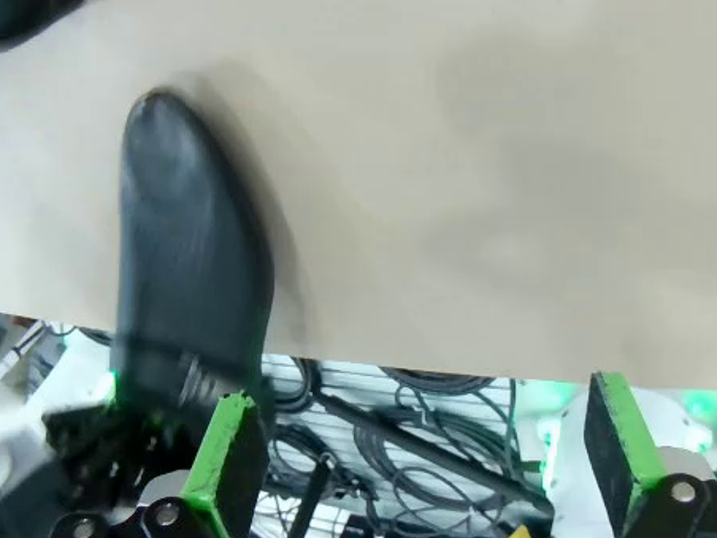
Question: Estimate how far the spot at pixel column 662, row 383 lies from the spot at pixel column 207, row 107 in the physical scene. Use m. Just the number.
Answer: 0.33

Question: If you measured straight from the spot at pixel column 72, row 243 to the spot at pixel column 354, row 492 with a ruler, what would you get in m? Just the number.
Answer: 0.57

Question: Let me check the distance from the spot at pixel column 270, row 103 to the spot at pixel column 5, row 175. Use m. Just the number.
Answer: 0.34

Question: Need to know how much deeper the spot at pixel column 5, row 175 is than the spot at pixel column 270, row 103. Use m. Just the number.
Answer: 0.17

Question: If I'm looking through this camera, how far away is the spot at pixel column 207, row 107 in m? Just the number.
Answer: 0.33

